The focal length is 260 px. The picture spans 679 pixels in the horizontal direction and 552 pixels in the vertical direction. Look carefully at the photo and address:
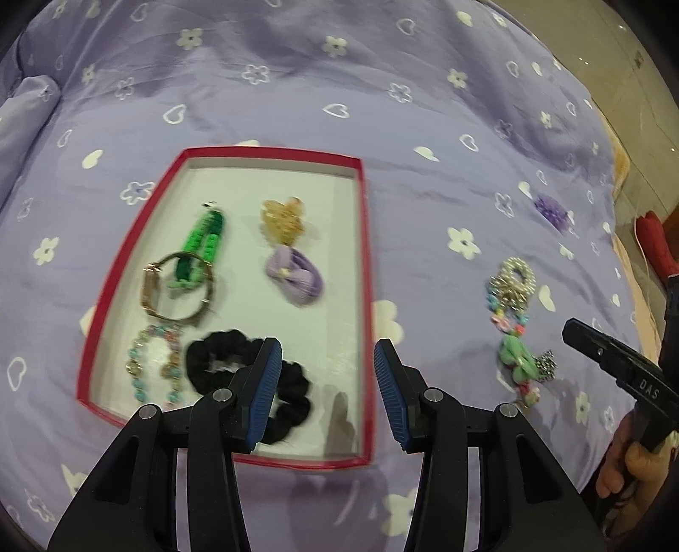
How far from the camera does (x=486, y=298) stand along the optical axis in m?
0.231

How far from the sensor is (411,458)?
0.147 m

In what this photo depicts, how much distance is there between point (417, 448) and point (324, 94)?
43.2 cm

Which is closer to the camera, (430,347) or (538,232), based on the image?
(430,347)

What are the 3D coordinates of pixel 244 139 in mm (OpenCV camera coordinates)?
(-107, -180, 291)

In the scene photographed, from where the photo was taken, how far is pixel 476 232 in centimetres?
27.4

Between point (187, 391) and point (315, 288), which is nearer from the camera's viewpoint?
point (187, 391)

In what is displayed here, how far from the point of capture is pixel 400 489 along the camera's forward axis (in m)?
0.129

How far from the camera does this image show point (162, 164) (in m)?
0.251

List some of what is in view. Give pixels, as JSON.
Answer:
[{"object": "beige floor", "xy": [627, 85]}]

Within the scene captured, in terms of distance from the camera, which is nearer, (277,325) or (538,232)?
(277,325)

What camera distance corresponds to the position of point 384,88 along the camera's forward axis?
0.355m

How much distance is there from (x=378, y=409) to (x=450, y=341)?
0.283ft

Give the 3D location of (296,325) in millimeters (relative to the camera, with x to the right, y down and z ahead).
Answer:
(-24, 34, 194)

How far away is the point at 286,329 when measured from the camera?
19.1cm

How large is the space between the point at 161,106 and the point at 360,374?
443mm

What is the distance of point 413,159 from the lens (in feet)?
1.025

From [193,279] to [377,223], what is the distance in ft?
0.590
